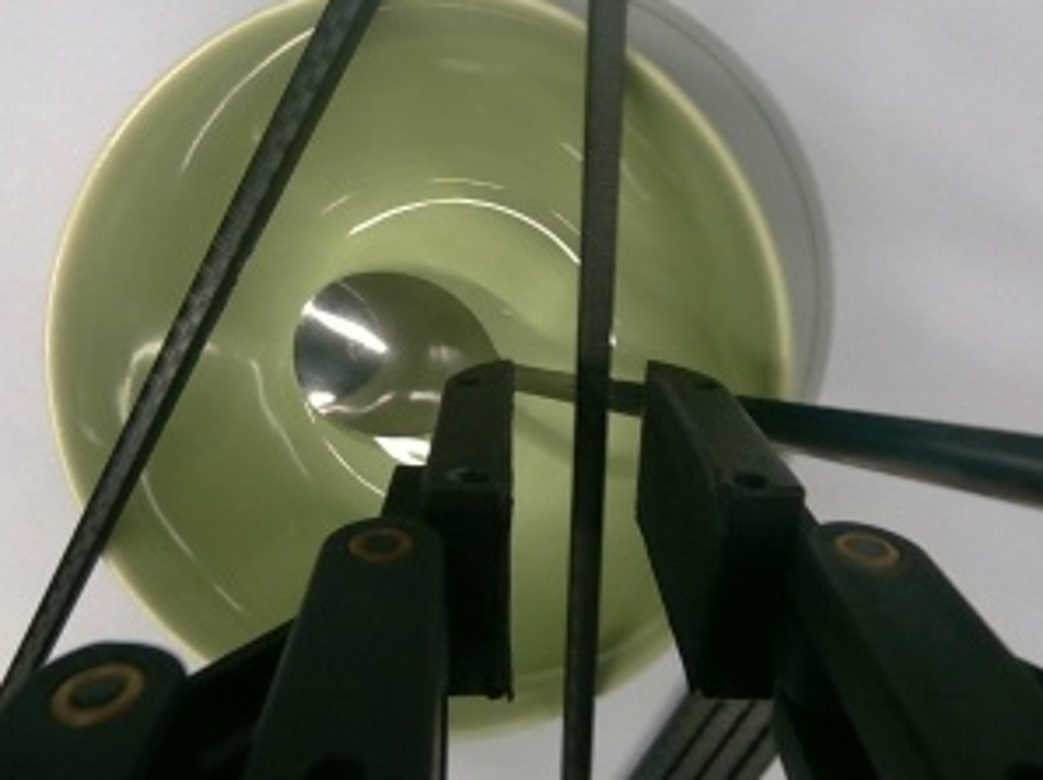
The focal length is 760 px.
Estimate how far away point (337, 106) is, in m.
0.143
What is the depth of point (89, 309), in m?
0.130
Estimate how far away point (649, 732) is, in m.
0.192
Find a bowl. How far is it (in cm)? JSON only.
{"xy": [435, 190], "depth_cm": 16.8}
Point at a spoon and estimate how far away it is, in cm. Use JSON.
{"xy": [386, 337], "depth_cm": 16.2}
